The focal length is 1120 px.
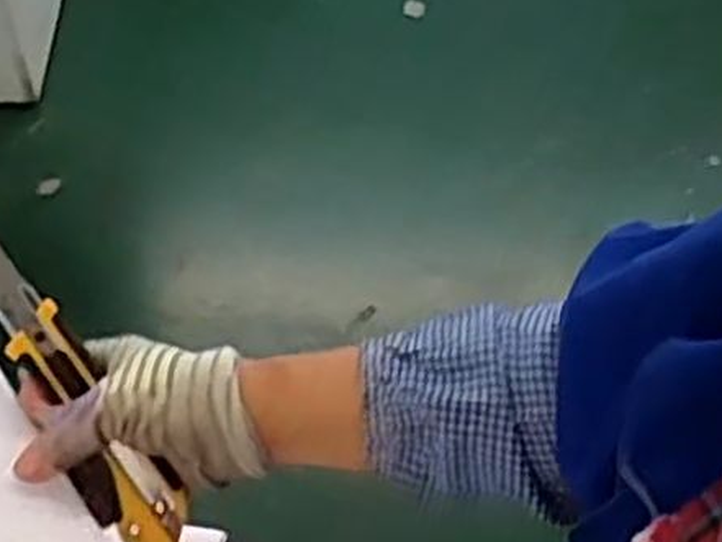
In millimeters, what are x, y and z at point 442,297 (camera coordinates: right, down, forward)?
(155, 50, 2120)

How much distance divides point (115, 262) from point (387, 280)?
0.495 m

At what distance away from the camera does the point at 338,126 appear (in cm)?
213.7

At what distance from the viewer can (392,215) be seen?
6.812 ft

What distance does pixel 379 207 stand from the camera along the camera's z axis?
6.779 feet

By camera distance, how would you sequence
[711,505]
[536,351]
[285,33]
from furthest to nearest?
[285,33]
[536,351]
[711,505]

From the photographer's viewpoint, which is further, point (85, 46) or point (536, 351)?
point (85, 46)

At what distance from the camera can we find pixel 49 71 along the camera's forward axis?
1973 mm

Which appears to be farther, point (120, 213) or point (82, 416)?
point (120, 213)

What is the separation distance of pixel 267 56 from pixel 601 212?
71.2 centimetres

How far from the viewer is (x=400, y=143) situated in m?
2.128

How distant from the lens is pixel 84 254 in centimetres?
202.8

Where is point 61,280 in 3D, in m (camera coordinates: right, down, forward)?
(-0.533, 0.017, 2.018)

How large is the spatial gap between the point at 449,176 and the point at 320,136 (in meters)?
0.254

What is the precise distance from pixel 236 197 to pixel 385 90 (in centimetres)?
38.9

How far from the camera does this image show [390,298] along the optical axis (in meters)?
2.104

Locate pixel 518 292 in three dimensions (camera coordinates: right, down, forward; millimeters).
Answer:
(307, 41, 2179)

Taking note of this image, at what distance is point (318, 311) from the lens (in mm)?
2098

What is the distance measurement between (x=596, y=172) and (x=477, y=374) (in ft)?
5.644

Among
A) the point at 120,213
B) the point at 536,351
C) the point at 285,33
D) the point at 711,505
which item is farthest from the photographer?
the point at 285,33

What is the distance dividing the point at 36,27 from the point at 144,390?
5.072 feet

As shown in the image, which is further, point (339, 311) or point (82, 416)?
point (339, 311)

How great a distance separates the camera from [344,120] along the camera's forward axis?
2148 millimetres
